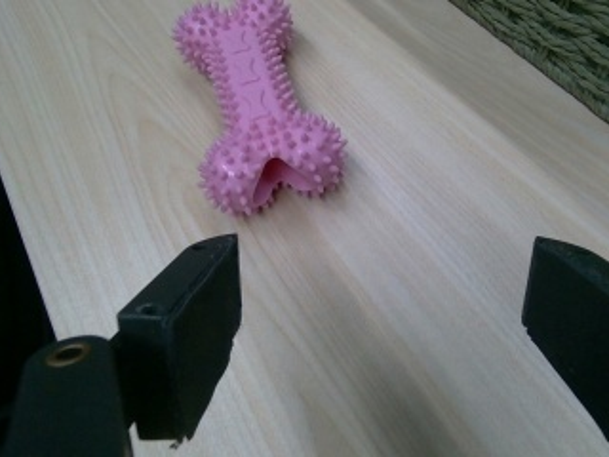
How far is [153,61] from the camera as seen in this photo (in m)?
0.234

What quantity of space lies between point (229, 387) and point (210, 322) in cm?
7.7

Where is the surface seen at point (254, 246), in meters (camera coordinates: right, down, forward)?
(-0.020, 0.007, 0.172)

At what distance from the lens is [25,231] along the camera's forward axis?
0.635 feet

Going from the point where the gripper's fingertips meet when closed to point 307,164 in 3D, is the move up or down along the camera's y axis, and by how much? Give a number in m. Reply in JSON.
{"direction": "up", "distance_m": 0.030}

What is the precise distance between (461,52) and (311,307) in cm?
14.9

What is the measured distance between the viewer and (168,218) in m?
0.185

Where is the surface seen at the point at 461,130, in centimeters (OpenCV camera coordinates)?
(7.1, -4.4, 18.1)

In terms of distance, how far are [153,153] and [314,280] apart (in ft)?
0.339

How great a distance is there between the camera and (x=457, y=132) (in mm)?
181

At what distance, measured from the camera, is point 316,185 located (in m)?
0.163

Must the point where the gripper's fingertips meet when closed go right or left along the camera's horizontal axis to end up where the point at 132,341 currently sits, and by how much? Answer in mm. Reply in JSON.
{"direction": "left", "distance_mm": 46}

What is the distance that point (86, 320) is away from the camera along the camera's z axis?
0.169m

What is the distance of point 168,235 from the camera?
0.181 metres

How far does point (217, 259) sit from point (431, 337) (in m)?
0.091

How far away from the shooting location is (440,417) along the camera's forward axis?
131 millimetres

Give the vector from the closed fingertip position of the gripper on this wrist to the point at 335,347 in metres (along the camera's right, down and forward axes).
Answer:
(-0.008, 0.036, 0.036)

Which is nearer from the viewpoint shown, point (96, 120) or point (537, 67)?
point (537, 67)

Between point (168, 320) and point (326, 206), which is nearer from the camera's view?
point (168, 320)

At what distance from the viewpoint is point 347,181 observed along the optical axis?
0.586 feet

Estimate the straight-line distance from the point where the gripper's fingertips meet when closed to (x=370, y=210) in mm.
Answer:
62

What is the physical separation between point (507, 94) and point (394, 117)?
5.4 centimetres

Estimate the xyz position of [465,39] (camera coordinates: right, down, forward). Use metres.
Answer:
(0.083, -0.098, 0.206)

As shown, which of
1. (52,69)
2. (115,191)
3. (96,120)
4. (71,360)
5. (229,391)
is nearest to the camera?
(71,360)

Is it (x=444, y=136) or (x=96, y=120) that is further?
(x=96, y=120)

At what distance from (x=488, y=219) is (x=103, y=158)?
178 mm

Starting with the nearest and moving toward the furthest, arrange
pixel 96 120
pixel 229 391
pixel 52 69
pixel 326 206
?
1. pixel 229 391
2. pixel 326 206
3. pixel 96 120
4. pixel 52 69
